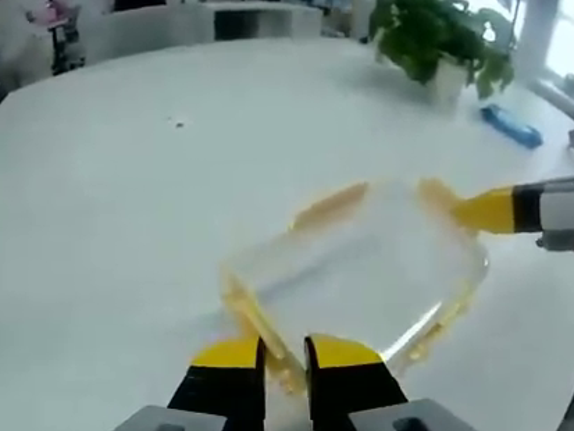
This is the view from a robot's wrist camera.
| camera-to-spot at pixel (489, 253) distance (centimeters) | 27.5 |
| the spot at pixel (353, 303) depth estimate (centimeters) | 22.5 |
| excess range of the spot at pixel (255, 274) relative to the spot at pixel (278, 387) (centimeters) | 6.0 |
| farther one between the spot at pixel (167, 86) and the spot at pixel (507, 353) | spot at pixel (167, 86) |
